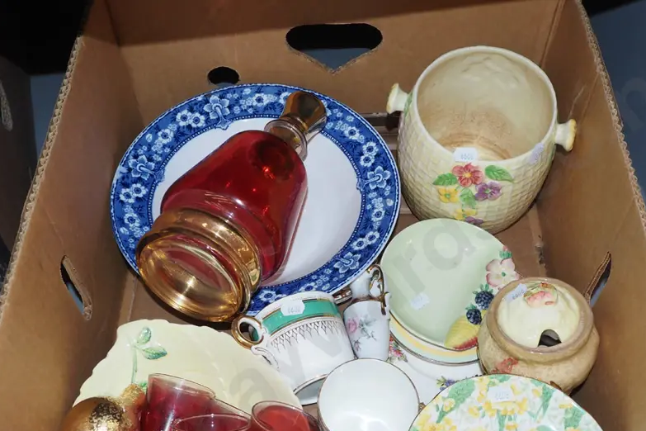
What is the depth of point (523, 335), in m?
0.568
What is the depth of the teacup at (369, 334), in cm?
61.5
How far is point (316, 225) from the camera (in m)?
0.642
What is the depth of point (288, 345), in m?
0.545
